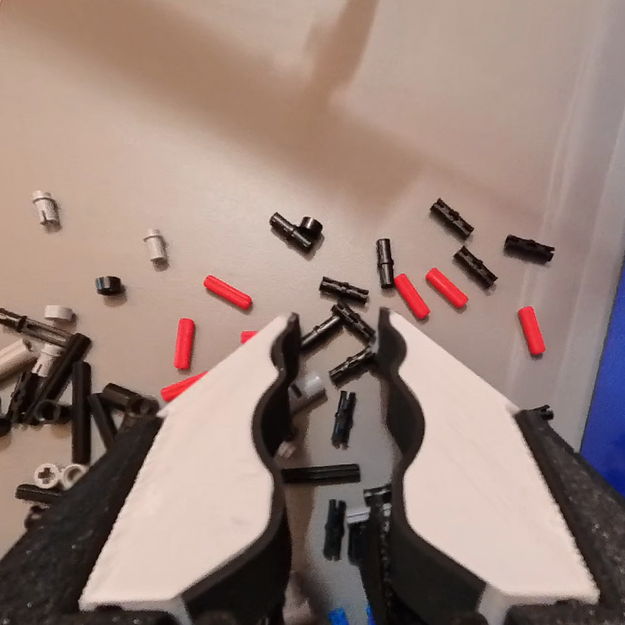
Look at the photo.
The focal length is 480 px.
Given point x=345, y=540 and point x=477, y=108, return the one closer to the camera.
Point x=345, y=540
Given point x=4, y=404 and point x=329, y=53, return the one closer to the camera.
Point x=4, y=404
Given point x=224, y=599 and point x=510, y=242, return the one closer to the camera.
Point x=224, y=599
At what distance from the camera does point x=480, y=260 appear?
Roughly 15.7 centimetres
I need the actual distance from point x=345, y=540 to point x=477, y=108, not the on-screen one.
Roughly 15.4 centimetres
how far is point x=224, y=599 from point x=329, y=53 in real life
Roughly 17.7 centimetres
